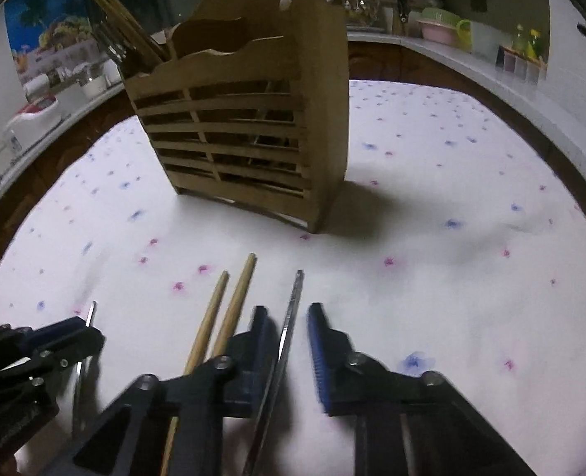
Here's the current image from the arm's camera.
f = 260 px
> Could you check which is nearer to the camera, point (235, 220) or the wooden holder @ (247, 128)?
wooden holder @ (247, 128)
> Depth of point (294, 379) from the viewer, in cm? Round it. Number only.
10
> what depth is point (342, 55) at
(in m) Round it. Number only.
0.12
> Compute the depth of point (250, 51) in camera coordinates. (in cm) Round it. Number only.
9
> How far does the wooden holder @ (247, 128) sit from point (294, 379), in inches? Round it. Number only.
5
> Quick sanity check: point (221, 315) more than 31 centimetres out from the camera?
no
